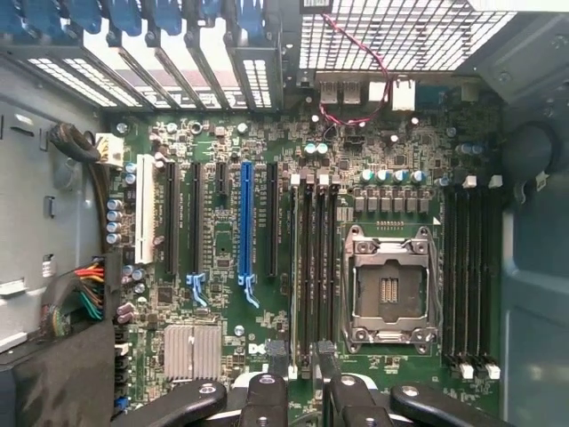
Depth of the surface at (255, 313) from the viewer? 28.6 cm
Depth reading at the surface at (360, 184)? 28.6 cm
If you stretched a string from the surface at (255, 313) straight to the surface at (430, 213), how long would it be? 16.5 cm
